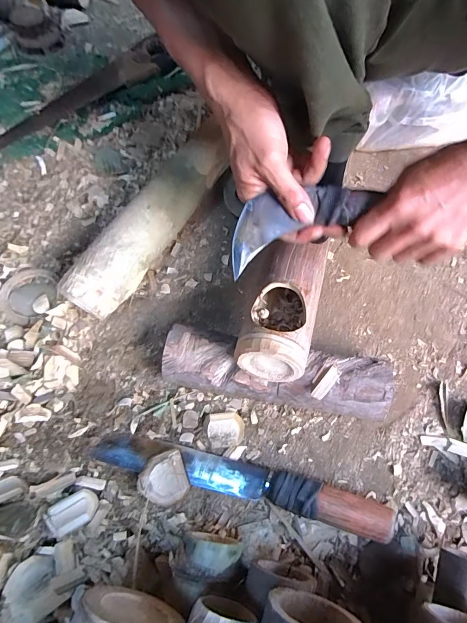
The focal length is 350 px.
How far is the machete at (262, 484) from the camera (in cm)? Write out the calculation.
Opposite edges: (103, 441), (396, 524)
Real span ≈ 33.9 cm
Span in pixels = √((396 − 103)² + (524 − 441)²) = 305 px
Distance from the camera = focal length × real span ÷ span in pixels = 350 × 33.9 ÷ 305 = 38.9 cm
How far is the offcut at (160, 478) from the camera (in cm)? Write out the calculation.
Opposite edges: (154, 456), (170, 506)
Real span ≈ 5.9 cm
Span in pixels = √((170 − 154)² + (506 − 456)²) = 52 px
Distance from the camera = focal length × real span ÷ span in pixels = 350 × 5.9 ÷ 52 = 39.7 cm
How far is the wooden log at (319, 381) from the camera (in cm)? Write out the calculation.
Opposite edges: (162, 353), (394, 394)
Real span ≈ 28.9 cm
Span in pixels = √((394 − 162)² + (394 − 353)²) = 236 px
Distance from the camera = focal length × real span ÷ span in pixels = 350 × 28.9 ÷ 236 = 42.9 cm
